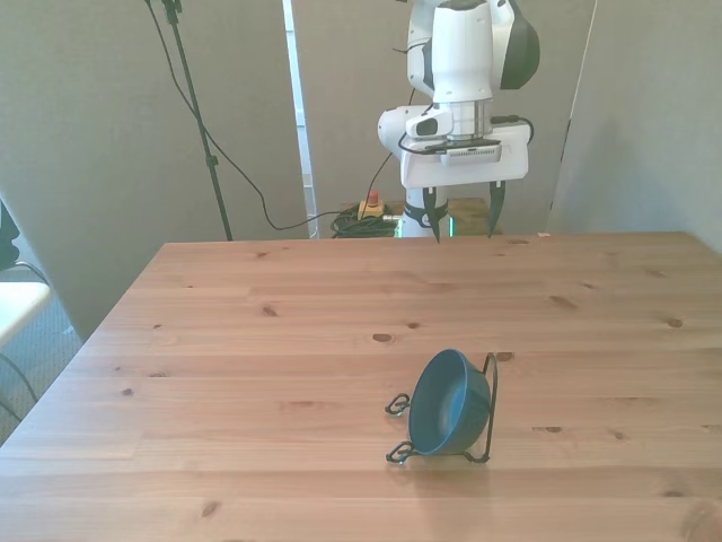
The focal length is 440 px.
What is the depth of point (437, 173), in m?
0.693
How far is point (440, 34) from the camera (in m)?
0.605
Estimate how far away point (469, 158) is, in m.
0.683
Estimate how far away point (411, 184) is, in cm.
70.2
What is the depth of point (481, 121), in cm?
63.7
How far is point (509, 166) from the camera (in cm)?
68.6
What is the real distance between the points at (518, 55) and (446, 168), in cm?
19.6
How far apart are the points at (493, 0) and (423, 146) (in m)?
0.296
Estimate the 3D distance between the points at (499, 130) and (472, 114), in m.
0.070
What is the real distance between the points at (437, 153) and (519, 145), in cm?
12.4
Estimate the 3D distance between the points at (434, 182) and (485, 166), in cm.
8.1
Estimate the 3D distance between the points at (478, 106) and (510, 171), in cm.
11.8
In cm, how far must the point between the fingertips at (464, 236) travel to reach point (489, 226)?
4.4
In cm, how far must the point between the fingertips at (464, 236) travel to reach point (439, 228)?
5.0
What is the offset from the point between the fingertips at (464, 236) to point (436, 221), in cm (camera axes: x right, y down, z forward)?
-5.2, -2.3, -2.2
